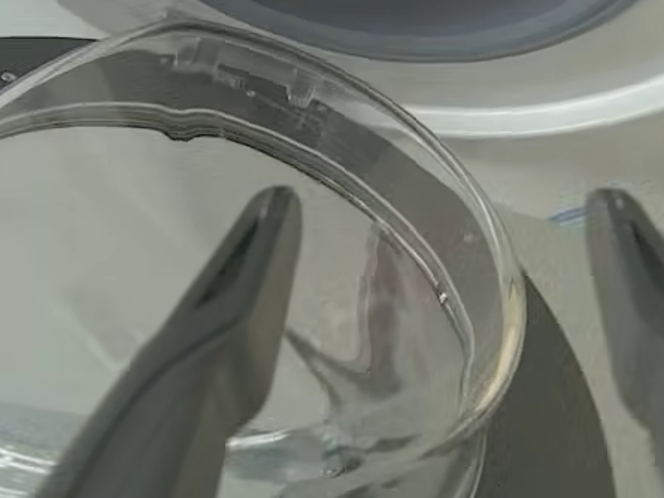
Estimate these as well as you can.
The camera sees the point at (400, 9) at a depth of 47.1cm.
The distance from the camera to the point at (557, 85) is 43.2cm.
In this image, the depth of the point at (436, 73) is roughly 46.8cm.
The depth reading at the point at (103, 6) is 48.8cm.
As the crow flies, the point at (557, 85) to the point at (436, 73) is 8.0cm.
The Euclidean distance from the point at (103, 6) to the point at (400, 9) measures 19.5cm.
